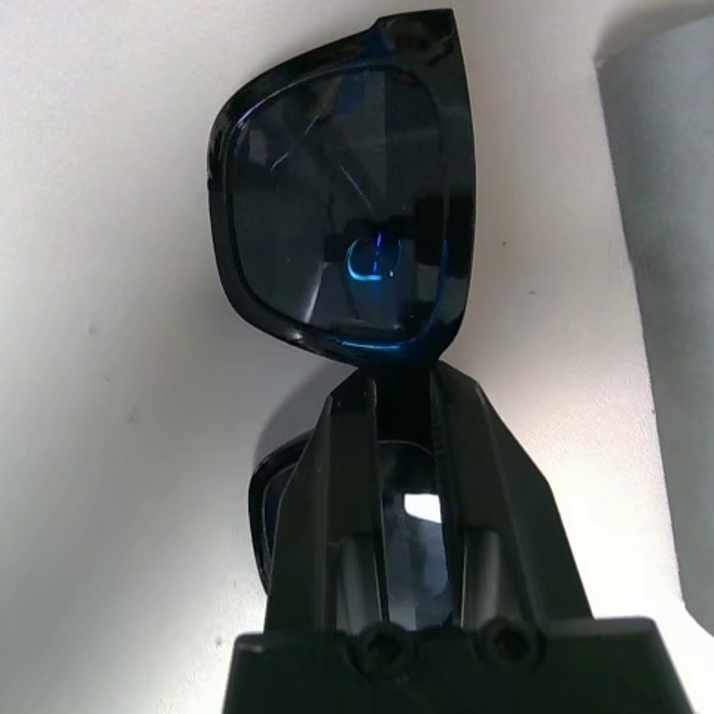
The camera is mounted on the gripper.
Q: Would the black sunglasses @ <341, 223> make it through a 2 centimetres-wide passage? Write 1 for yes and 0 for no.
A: 0
